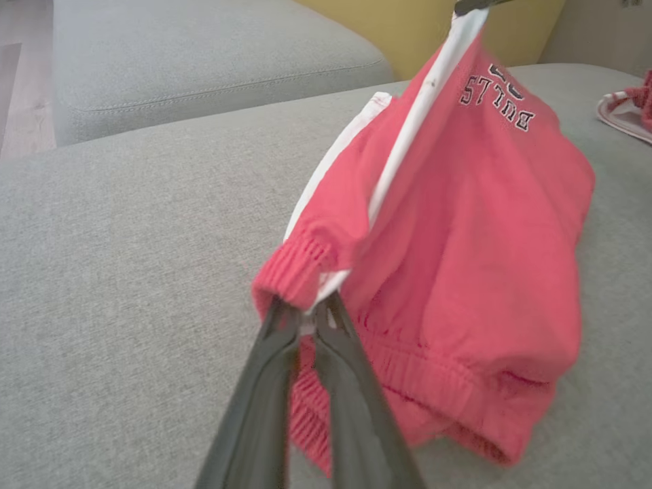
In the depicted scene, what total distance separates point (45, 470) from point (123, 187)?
17.9cm

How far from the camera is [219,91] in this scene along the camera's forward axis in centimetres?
46.7

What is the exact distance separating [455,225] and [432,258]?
0.022 meters

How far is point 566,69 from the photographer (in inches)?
21.17

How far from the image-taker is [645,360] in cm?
17.2

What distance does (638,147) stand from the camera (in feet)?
1.041

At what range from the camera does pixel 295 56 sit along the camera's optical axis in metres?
0.528

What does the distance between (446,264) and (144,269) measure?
0.518ft

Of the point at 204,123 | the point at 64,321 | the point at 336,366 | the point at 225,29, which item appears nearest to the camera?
the point at 336,366

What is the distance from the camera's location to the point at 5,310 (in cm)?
15.7

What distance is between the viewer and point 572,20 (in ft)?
2.180

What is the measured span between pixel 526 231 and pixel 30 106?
1.545m

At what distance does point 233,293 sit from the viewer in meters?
0.172

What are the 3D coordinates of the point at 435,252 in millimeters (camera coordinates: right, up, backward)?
(49, -4, -154)

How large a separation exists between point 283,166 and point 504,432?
0.686 feet

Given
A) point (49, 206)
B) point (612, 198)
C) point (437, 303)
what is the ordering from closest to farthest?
1. point (437, 303)
2. point (49, 206)
3. point (612, 198)

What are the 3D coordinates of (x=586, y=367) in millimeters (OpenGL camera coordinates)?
(129, -61, -165)

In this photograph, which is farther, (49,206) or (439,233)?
(49,206)

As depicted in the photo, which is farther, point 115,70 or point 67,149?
point 115,70

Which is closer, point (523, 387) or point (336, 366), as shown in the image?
point (336, 366)

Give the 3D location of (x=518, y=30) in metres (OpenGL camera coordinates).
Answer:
(0.345, 0.384, -0.616)

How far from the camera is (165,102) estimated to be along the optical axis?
43.8 centimetres

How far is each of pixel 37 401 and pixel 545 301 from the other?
0.734ft
